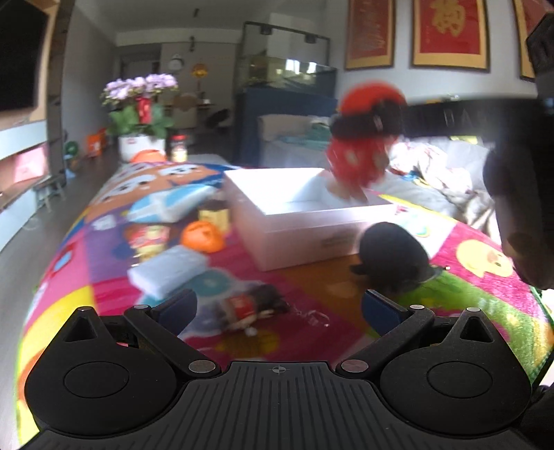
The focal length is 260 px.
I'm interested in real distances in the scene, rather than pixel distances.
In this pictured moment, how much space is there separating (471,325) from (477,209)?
2.861 feet

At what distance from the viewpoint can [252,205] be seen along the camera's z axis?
0.298m

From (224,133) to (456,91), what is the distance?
3387 mm

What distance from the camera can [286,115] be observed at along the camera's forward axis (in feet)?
6.948

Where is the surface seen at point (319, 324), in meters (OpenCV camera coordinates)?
(0.038, 0.087, 0.221)

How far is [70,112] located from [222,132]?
2.382m

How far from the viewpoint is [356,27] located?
1907 millimetres

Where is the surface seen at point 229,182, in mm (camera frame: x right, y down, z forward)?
(-73, -68, 381)

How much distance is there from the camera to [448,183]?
100.5 cm

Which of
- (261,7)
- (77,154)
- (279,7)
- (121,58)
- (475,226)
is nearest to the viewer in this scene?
(475,226)

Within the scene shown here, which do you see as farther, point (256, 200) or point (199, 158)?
point (199, 158)

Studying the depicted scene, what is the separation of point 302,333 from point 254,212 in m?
0.144

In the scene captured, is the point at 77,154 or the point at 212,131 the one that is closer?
the point at 77,154

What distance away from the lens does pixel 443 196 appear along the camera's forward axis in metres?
0.914

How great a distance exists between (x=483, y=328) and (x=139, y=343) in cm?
12.4

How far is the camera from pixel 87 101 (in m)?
2.624

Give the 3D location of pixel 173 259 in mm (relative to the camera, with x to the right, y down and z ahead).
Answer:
(-110, 33, 258)

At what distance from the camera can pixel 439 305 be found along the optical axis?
244mm

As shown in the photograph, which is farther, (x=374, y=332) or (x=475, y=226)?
(x=475, y=226)

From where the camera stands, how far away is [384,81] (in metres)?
1.807

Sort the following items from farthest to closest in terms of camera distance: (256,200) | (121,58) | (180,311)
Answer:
(121,58) → (256,200) → (180,311)

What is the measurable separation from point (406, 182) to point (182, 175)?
0.955 meters

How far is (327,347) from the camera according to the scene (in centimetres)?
19.7
